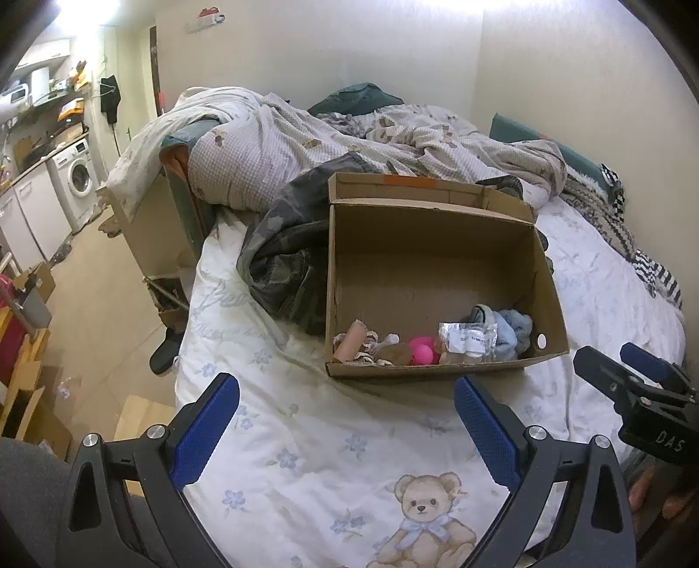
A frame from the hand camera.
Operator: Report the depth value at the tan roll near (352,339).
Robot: roughly 281 mm
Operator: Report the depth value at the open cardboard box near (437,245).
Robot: roughly 361 mm
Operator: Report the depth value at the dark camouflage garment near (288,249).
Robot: roughly 379 mm
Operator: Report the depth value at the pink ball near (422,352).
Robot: roughly 291 mm
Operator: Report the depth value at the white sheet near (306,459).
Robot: roughly 235 mm
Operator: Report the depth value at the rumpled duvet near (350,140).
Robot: roughly 684 mm
